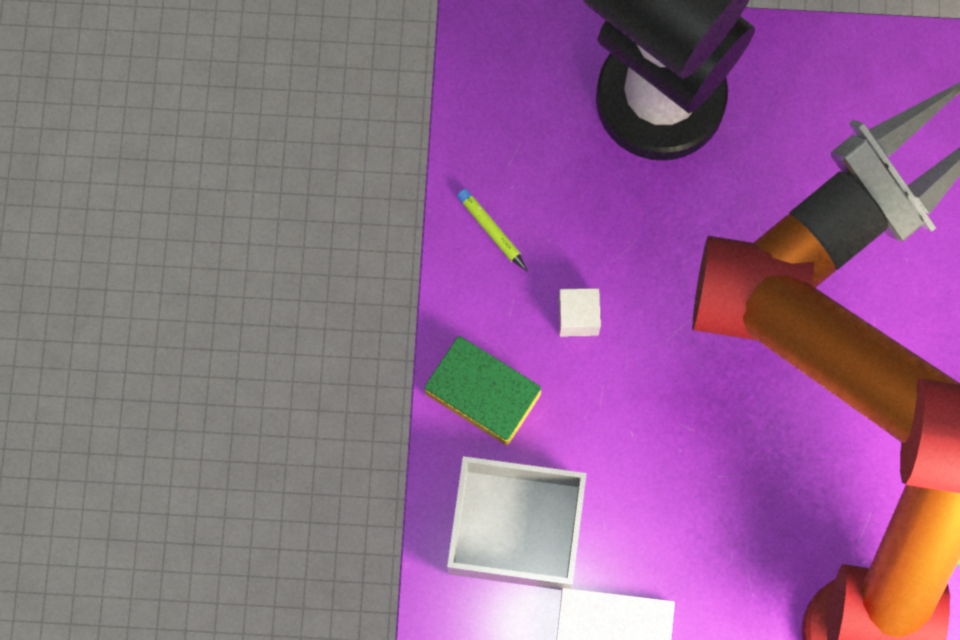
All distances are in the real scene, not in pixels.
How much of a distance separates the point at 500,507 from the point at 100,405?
1.08 m

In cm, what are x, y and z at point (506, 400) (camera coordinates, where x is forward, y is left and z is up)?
(205.9, -2.7, -8.2)

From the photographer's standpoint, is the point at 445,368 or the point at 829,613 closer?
the point at 829,613

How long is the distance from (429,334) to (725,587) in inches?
15.78

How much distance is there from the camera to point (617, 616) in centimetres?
201.3

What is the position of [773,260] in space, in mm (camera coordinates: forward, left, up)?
(1813, -264, 53)

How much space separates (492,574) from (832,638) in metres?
0.34

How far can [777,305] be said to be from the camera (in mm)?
1779

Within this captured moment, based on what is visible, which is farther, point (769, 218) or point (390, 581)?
point (390, 581)

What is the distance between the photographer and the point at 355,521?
9.603 ft

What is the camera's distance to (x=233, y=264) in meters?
3.02

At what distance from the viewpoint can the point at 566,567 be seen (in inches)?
80.61

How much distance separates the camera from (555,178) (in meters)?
2.15

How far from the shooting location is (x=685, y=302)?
2118 mm

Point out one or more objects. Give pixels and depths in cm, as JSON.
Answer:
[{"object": "bin", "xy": [516, 523], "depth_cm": 205.8}, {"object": "cube", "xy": [579, 312], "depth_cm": 207.4}]

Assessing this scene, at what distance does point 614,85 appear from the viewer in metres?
2.14

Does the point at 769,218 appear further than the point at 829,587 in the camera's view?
Yes

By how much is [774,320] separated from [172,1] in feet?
5.29
